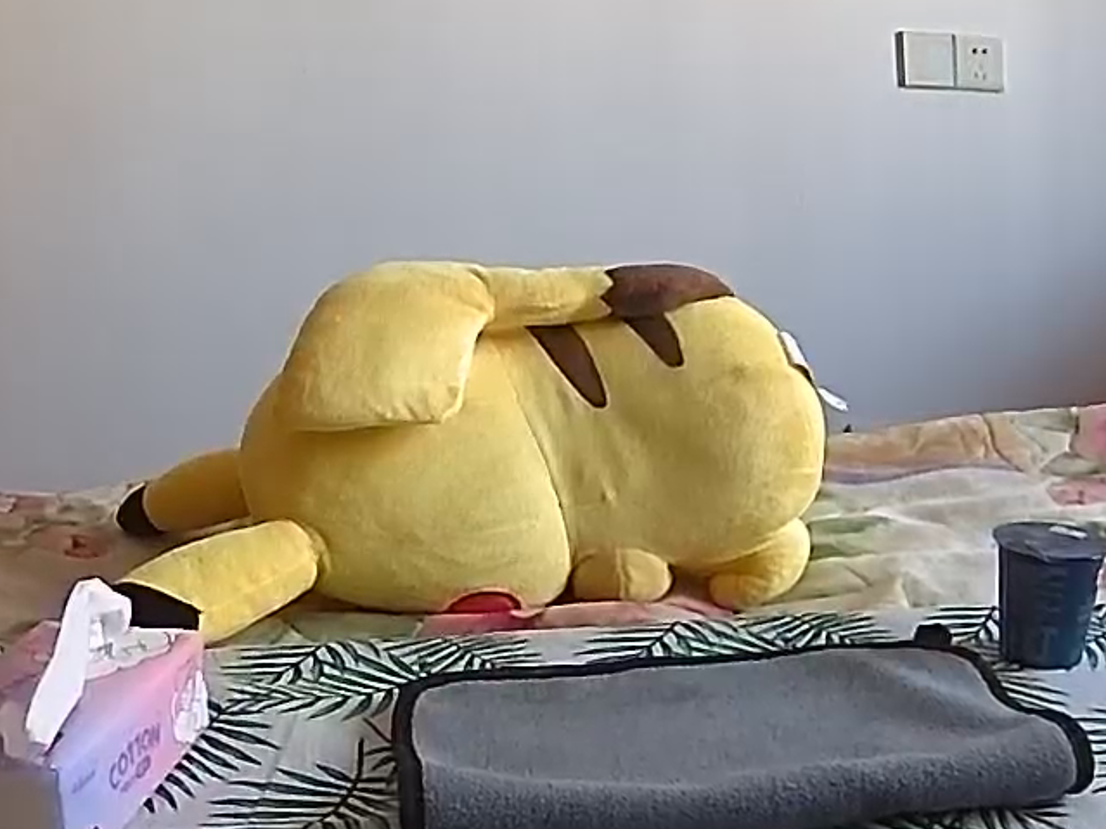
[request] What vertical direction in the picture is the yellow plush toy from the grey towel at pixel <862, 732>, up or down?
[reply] Up.
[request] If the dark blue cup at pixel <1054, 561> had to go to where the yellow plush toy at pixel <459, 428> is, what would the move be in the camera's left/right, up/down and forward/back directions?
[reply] Left by 30 centimeters; up by 8 centimeters; forward by 16 centimeters.
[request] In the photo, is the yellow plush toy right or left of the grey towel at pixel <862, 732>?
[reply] Left.
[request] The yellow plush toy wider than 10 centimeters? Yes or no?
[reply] Yes.
